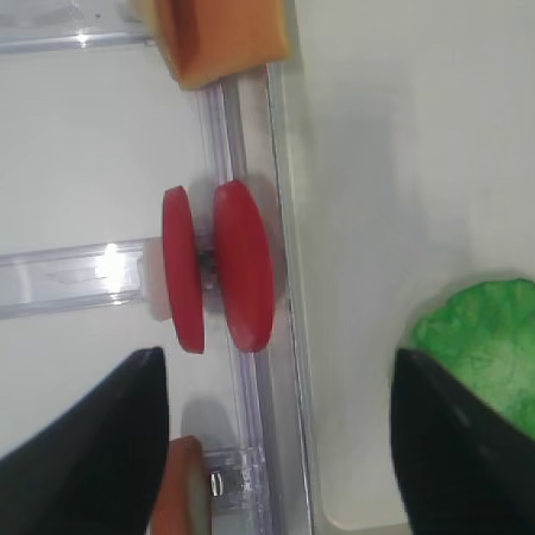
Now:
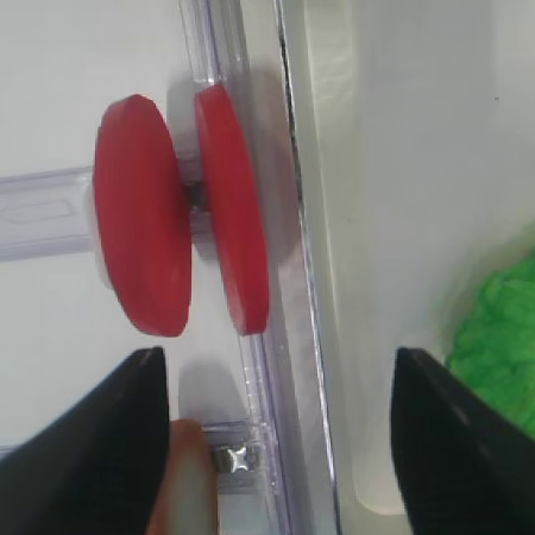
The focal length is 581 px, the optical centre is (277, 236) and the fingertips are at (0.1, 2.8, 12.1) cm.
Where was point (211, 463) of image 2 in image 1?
[208, 482]
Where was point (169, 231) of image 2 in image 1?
[195, 280]
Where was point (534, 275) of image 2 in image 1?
[449, 318]
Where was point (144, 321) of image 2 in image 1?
[187, 344]
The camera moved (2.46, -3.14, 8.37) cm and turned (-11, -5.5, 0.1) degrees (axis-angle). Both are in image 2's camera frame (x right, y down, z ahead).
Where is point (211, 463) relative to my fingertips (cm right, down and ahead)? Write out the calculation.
Same point in image 1: (208, 482)
Lens distortion: small
Without the rotation = (208, 482) rotated by (11, 5.5, -0.1) degrees = (267, 358)
Disparity in y = 358 - 463 = -105 px
Pixels from centre = 358 - 236 = 122 px
Depth = (focal length * move down - pixels from centre * move ahead) / disparity = (581 * (-3.14) - 122 * 8.37) / (-105) = (-1824.34 - 1021.14) / (-105) = -2845.48 / (-105) = 27.1 cm
Right of the camera ~ -3.0 cm
Down from the camera ~ 10.4 cm
Offset = (right, down, depth) - fingertips = (-3.0, 10.4, 27.1) - (0.1, 2.8, 12.1) = (-3.1, 7.6, 15.0) cm
If I closed now, would that point be between the fingertips? no
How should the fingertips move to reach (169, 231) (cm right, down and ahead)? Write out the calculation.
Same point in image 1: (195, 280)
Lens distortion: small
Without the rotation = (195, 280) rotated by (11, 5.5, -0.1) degrees = (251, 168)
Disparity in x = 251 - 169 = 82 px
Pixels from centre = 251 - 277 = -26 px
Depth = (focal length * move right - pixels from centre * move ahead) / disparity = (581 * 2.46 - (-26) * 8.37) / 82 = (1429.26 - (-217.62)) / 82 = 1646.88 / 82 = 20.1 cm
Right of the camera = (x - centre x) * depth / focal length = (169 - 277) * 20.1 / 581 = -3.7 cm
Down from the camera = (y - centre y) * depth / focal length = (231 - 236) * 20.1 / 581 = -0.2 cm
Offset = (right, down, depth) - fingertips = (-3.7, -0.2, 20.1) - (0.1, 2.8, 12.1) = (-3.8, -3.0, 8.0) cm
If I closed now, would that point be between the fingertips? no
